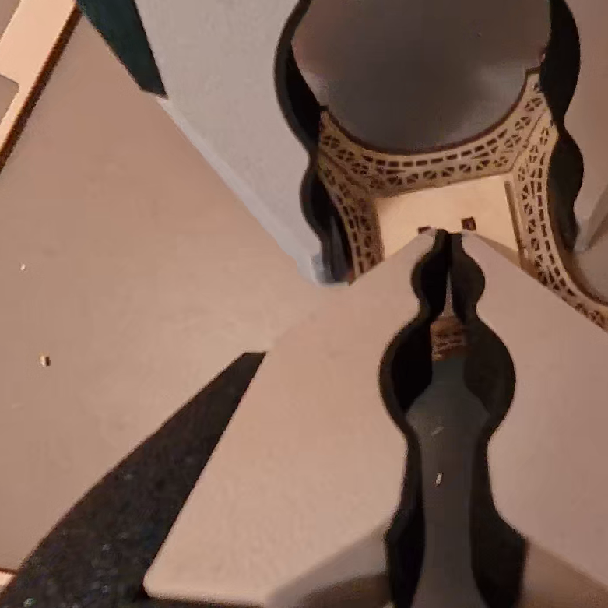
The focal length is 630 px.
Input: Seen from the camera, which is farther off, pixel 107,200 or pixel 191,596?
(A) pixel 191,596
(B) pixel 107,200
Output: B
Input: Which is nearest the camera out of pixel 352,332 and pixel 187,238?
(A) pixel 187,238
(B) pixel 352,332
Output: B
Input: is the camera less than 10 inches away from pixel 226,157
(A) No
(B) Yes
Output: B
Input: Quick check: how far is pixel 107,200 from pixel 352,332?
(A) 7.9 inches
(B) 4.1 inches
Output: B
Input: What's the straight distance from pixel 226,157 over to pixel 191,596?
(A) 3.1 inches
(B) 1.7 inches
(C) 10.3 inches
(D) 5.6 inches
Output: A
